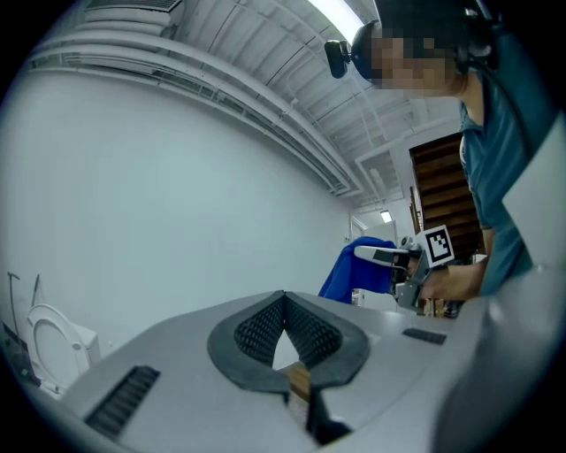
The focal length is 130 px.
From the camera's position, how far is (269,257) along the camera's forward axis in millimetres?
1117

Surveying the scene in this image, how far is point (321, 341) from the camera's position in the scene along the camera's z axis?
0.063 m

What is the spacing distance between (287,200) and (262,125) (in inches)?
32.55

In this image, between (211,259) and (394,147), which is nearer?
(211,259)

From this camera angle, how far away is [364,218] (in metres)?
2.778

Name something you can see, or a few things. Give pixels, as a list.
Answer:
- cloth (358, 270)

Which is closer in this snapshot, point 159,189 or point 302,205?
point 159,189

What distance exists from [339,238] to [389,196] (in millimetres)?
1260

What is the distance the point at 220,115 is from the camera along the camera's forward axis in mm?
1006

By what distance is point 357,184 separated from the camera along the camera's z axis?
1.721 metres

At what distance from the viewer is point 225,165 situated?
98.9cm

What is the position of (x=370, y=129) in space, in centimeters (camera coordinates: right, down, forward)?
(107.8, -119.4, 122.3)

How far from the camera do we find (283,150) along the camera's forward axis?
1.473m

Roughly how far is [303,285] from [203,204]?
118.8cm

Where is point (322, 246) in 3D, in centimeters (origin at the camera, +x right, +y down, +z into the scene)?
(51.8, 23.3, 162.7)

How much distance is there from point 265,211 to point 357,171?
5.526ft

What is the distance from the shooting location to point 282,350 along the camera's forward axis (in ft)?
3.264
